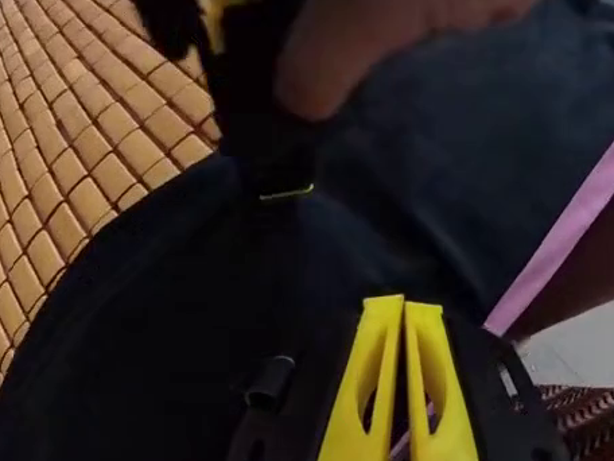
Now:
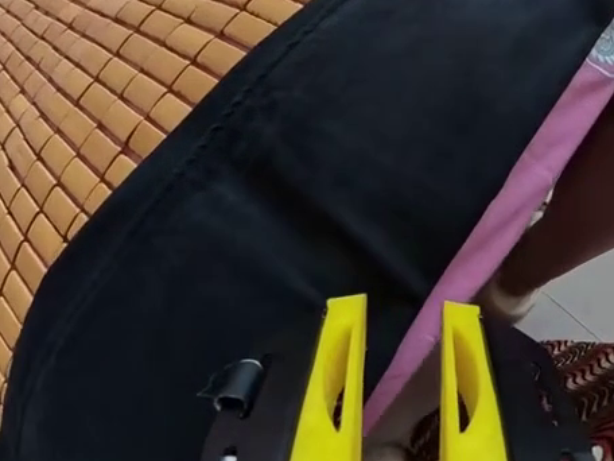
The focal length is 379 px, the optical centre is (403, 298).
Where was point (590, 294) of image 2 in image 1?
[581, 345]
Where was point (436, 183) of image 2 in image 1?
[503, 211]
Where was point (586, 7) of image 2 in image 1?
out of view
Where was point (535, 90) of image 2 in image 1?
[585, 144]
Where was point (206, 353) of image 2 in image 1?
[269, 340]
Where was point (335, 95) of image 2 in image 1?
[422, 118]
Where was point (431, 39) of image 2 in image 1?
[506, 85]
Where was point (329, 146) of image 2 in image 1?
[413, 162]
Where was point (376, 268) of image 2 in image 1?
[445, 279]
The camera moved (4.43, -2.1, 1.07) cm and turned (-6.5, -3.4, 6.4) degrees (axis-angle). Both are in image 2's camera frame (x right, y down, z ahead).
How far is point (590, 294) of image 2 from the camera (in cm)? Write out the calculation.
Same point in image 1: (581, 345)
Lens distortion: too large to triangulate
Depth by eye ~ 71.6 cm
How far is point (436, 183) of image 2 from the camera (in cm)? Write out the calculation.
Same point in image 1: (503, 211)
Lens distortion: small
With the camera's turn undone = (503, 211) rotated by (6.5, 3.4, -6.4) degrees = (518, 150)
Shift in x = 518 - 436 = 82 px
Pixels from centre = 518 - 403 = 115 px
Depth = (focal length * move right - pixels from centre * move ahead) / shift = (379 * 4.43 - 115 * 1.07) / 82 = (1678.97 - 123.05) / 82 = 1555.92 / 82 = 19.0 cm
